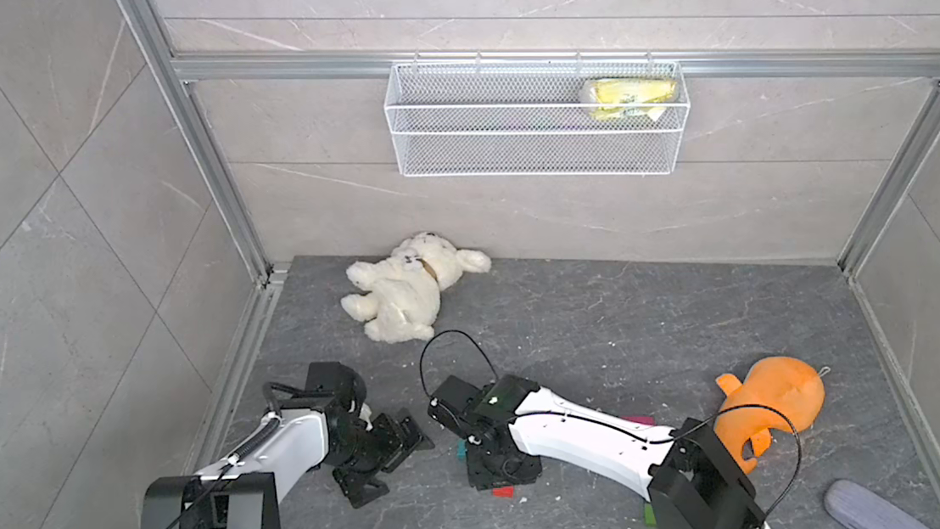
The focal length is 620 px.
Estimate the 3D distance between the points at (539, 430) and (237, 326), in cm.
79.9
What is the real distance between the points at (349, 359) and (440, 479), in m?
0.29
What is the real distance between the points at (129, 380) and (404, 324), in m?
0.40
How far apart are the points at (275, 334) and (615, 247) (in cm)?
67.1
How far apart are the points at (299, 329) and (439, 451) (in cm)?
38.0
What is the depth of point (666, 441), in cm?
59.2
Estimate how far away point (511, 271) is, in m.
1.23
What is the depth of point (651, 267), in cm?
123.6
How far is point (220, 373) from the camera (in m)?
1.13
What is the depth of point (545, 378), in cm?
106.7
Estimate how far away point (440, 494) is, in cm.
93.1
